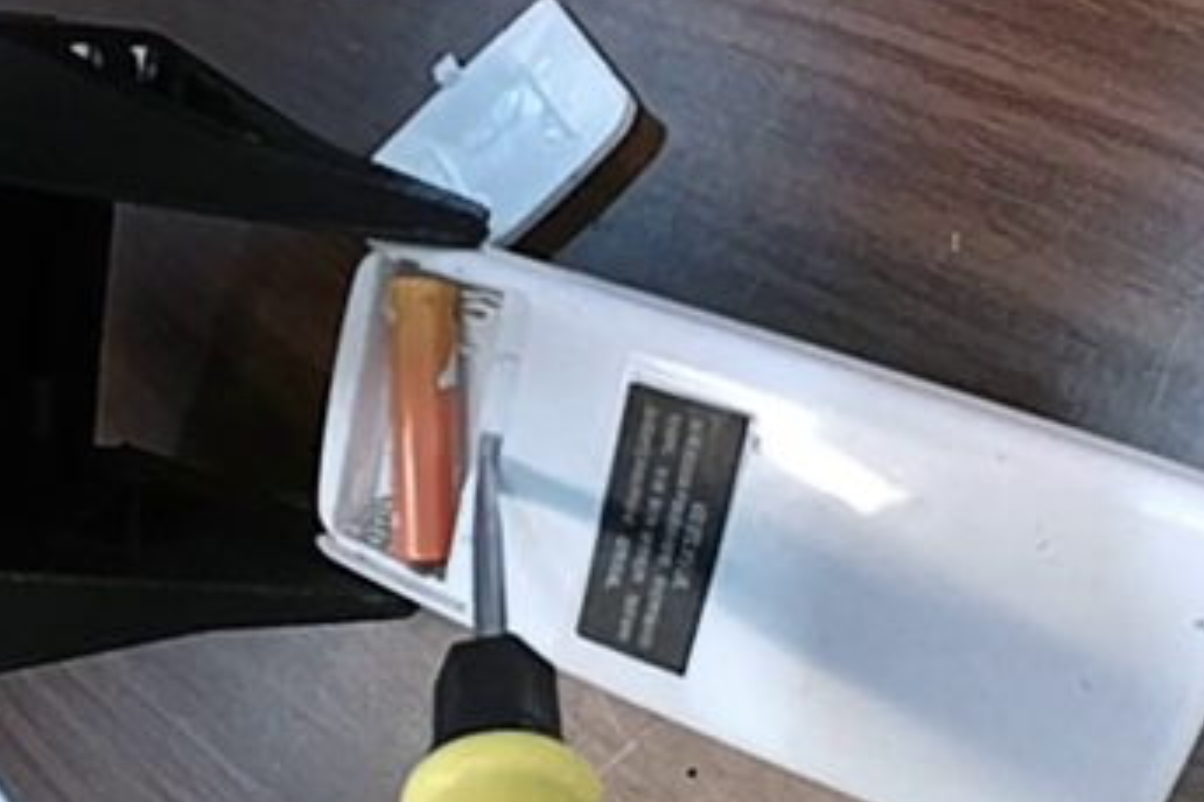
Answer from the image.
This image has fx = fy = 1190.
What's the depth to the dark label at (666, 502) (inches)? Tell me briefly.
Approximately 5.9 inches.
Quick check: width of the dark label at (666, 502) (inches)? Tell me briefly.
0.6 inches or so.
